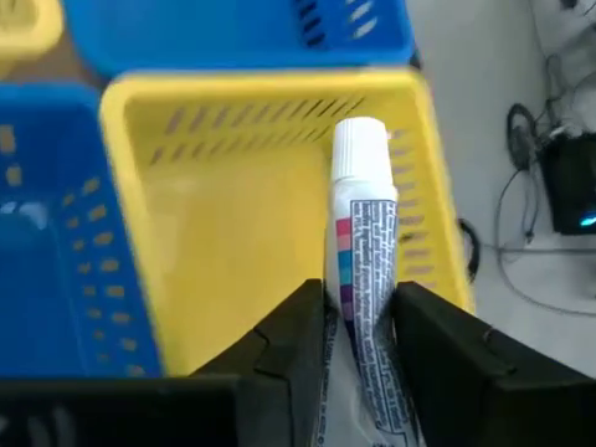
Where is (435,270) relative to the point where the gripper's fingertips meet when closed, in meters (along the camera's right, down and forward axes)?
(0.037, -0.001, 0.044)

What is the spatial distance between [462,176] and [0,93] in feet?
5.08

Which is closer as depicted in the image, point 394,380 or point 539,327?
point 394,380

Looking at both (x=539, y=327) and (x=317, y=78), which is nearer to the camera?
(x=317, y=78)

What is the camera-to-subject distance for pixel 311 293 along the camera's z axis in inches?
3.71

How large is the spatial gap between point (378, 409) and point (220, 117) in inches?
3.44

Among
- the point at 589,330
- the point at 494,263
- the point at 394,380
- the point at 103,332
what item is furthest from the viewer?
the point at 589,330

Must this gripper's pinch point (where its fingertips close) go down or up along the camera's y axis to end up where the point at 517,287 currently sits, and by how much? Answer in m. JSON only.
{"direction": "down", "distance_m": 0.235}

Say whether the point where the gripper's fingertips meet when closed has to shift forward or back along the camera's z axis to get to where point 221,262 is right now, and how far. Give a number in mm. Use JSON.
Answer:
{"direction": "forward", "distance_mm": 46}

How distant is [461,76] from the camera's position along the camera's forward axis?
1530 mm

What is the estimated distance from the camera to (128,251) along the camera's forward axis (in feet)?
0.30

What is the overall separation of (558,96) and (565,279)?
0.87m

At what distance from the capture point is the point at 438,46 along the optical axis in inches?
58.31

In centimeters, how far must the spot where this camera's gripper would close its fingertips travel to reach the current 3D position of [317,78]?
6.2

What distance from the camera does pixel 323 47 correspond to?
0.551 ft

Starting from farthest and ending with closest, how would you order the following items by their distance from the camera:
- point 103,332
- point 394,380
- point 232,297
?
1. point 232,297
2. point 103,332
3. point 394,380

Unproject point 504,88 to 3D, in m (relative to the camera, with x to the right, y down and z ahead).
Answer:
(0.883, -0.575, 1.676)

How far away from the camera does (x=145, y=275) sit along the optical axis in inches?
3.63

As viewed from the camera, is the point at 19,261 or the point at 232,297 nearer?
the point at 19,261

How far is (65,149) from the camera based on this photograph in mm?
102

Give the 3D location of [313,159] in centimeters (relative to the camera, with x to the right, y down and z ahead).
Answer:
(0.7, -2.8, 18.0)

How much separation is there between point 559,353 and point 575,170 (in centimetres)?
78.6

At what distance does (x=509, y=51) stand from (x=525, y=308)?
3.650 feet

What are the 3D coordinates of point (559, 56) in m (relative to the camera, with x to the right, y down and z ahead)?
(1.258, -0.804, 1.872)

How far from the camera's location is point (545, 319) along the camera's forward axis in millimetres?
1642

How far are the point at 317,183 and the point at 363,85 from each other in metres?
0.06

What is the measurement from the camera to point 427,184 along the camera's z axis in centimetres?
14.6
